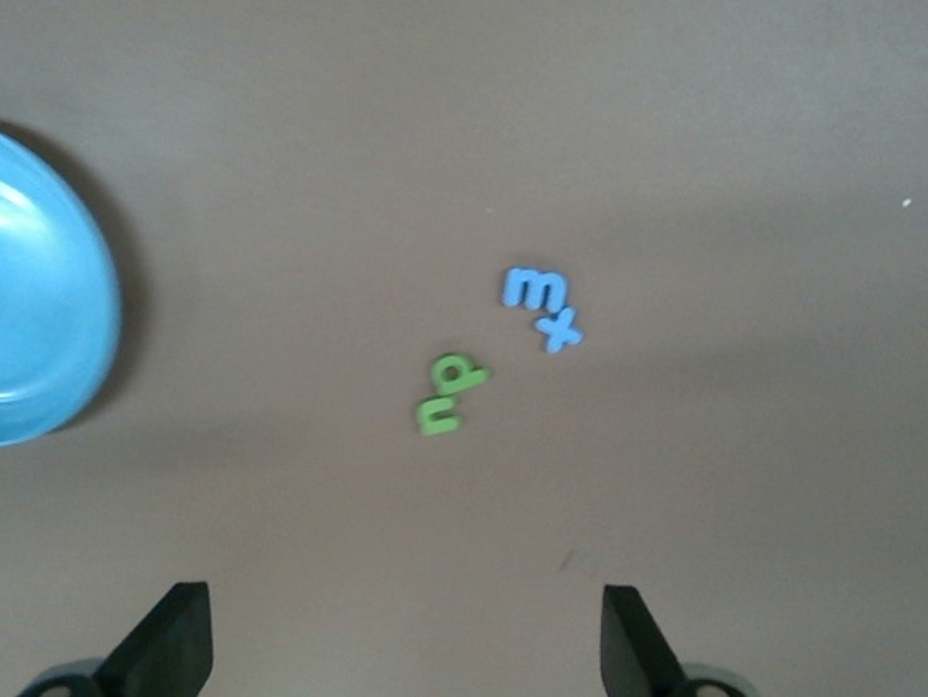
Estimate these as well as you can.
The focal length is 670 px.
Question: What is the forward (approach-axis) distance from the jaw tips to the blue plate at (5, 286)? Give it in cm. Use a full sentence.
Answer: The remaining forward travel before the fingers are even with the blue plate at (5, 286) is 24.6 cm.

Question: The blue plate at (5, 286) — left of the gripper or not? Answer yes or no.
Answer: Yes.

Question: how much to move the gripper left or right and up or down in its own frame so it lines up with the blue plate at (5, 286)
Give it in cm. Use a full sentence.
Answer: The in-plane displacement from the gripper axis to the blue plate at (5, 286) amounts to 25.9 cm to the left and 9.3 cm up.

